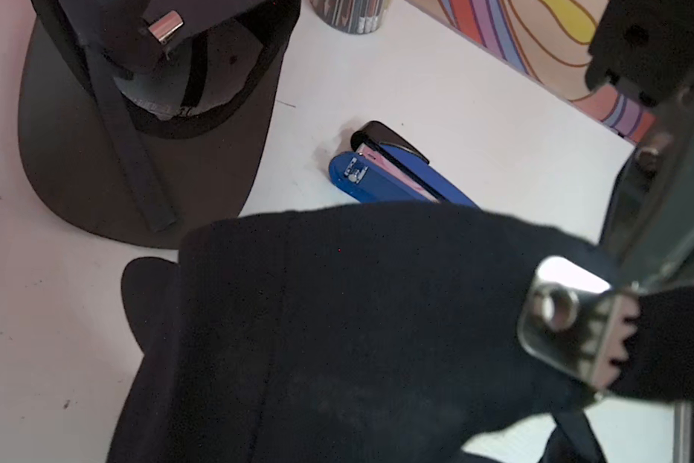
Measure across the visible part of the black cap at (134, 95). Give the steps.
Real size ≈ 17.5 cm
Edges: (21, 92), (274, 99)
Apparent size = √((274 − 21)² + (99 − 92)²) = 253 px
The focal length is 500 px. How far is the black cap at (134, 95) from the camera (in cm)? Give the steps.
Distance = focal length × real size ÷ apparent size = 500 × 17.5 ÷ 253 = 34.6 cm
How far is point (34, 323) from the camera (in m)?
0.309
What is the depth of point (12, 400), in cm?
28.8
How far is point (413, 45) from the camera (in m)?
0.533
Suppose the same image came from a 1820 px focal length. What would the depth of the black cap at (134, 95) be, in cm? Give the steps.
Distance = focal length × real size ÷ apparent size = 1820 × 17.5 ÷ 253 = 125.9 cm
